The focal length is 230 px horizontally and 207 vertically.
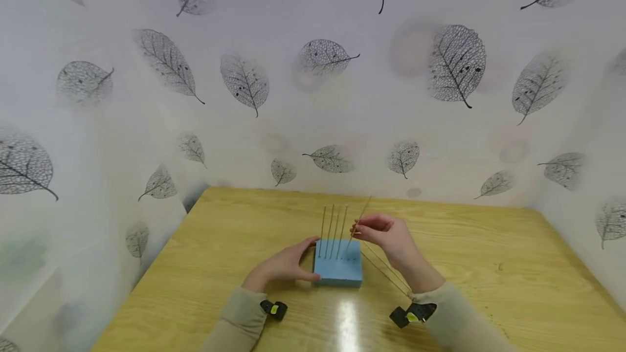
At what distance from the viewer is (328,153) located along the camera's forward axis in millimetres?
609

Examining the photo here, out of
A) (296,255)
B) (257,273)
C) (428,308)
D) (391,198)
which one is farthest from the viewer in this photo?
(391,198)

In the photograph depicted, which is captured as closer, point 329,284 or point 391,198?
point 329,284

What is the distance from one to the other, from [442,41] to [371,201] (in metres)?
0.455

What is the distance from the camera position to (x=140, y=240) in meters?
0.520

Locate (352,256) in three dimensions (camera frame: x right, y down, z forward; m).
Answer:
(0.084, 0.196, 0.504)

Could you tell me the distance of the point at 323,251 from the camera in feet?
1.680

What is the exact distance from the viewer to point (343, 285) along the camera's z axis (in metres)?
0.497

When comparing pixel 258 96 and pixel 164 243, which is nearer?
pixel 258 96

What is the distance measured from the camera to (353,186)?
68.4 cm

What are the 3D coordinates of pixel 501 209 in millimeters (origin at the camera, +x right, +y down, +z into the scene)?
(525, 103, 645)

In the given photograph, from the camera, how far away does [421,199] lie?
27.05 inches

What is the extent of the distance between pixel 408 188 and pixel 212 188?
1.972 ft

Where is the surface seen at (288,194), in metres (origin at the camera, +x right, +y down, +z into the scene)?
(-0.080, 0.063, 0.716)

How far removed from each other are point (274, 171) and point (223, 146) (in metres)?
0.160

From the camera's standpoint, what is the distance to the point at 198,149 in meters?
0.661

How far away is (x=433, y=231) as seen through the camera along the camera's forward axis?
1.971ft

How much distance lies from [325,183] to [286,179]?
117 mm

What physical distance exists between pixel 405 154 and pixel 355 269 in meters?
0.327

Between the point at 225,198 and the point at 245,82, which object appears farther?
the point at 225,198

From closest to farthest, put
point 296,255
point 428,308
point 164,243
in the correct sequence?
1. point 428,308
2. point 296,255
3. point 164,243

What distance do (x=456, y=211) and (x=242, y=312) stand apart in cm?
60.0

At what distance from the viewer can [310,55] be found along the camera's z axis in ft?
1.476
